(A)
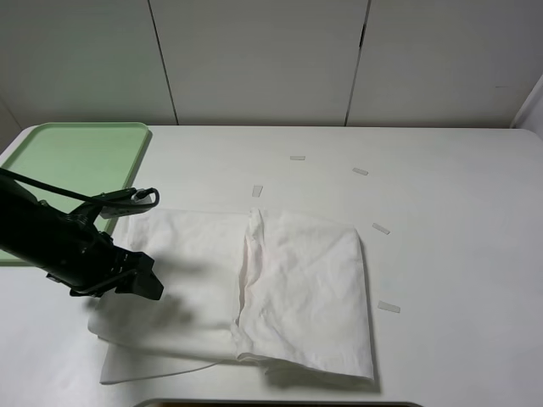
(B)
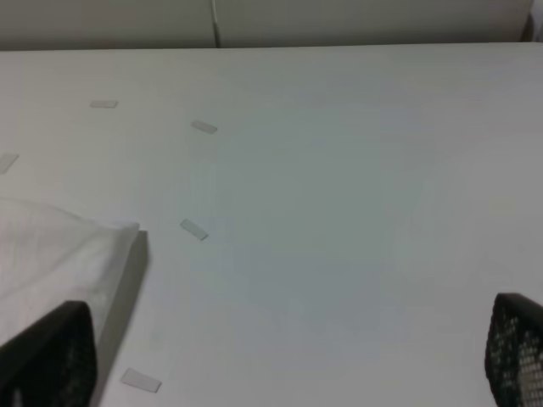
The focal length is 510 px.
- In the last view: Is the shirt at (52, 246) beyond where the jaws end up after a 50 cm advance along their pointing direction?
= No.
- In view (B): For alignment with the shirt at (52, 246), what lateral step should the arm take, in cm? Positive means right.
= -17.7
